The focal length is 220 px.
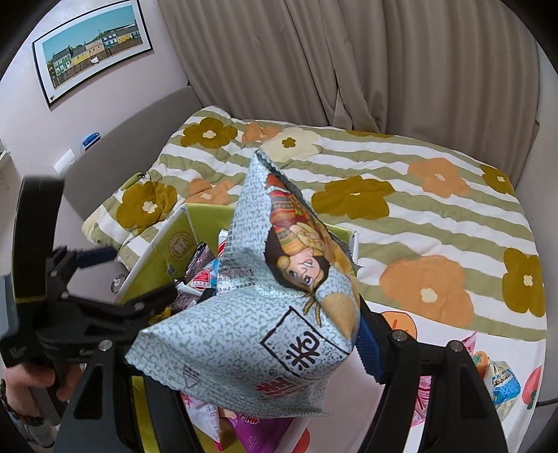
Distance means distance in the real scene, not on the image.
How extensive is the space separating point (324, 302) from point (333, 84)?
118.8 centimetres

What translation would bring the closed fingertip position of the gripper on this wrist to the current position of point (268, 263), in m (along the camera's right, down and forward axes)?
(-0.005, -0.027, -0.048)

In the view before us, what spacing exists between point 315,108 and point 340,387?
125.6 cm

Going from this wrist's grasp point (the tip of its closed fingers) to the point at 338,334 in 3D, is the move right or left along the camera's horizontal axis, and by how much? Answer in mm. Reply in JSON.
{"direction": "right", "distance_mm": 21}

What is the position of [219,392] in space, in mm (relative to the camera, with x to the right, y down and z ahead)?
(-23, 58, 63)

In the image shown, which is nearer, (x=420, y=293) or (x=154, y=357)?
(x=154, y=357)

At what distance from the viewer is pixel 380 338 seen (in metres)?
0.076

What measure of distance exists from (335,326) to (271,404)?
0.052 m

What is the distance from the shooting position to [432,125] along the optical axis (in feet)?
2.644

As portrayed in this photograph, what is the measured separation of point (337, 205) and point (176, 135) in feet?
3.097

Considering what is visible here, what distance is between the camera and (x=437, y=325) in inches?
9.21

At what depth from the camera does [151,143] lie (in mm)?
993

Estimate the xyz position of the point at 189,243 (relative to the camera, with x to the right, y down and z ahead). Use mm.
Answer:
(-140, 9, 314)

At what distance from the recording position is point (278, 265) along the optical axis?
3.13 inches

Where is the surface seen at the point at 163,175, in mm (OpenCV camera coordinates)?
(-549, -294, 876)

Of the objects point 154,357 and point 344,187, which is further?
point 344,187

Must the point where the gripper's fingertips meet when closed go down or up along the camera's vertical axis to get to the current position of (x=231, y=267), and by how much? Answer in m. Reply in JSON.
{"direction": "up", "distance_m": 0.024}

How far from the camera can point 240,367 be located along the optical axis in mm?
63

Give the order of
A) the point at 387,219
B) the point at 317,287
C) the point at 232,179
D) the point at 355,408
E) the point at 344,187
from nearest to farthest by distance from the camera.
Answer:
the point at 317,287 → the point at 355,408 → the point at 387,219 → the point at 344,187 → the point at 232,179

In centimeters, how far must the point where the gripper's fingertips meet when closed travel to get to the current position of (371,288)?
42.7

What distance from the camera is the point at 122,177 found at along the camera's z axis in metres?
0.901

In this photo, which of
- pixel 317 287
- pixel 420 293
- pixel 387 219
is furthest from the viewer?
pixel 387 219

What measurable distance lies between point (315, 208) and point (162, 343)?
25.70 inches

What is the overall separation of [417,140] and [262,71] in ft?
3.098

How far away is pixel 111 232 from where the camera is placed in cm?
70.1

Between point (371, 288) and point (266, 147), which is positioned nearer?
point (371, 288)

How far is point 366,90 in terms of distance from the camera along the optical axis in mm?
839
